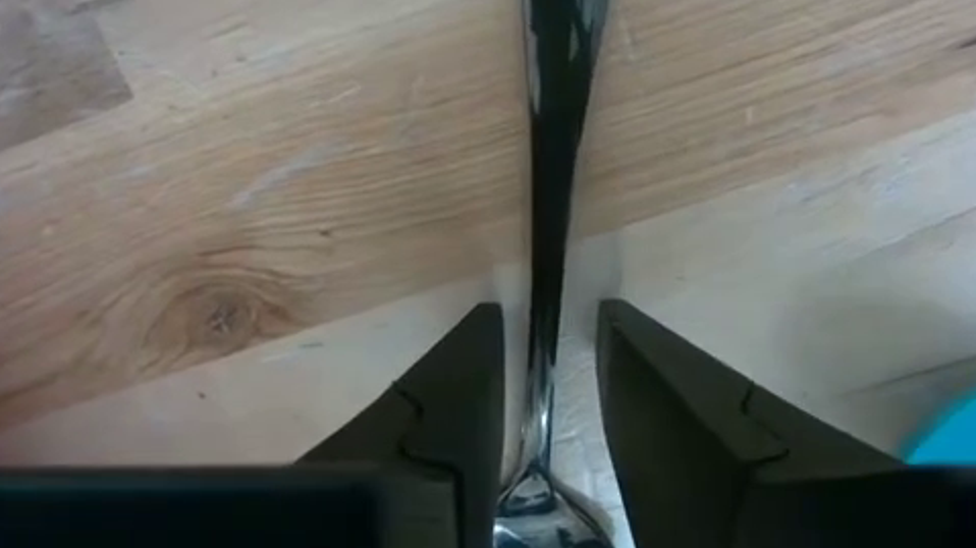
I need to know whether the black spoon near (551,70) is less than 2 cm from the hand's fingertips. no
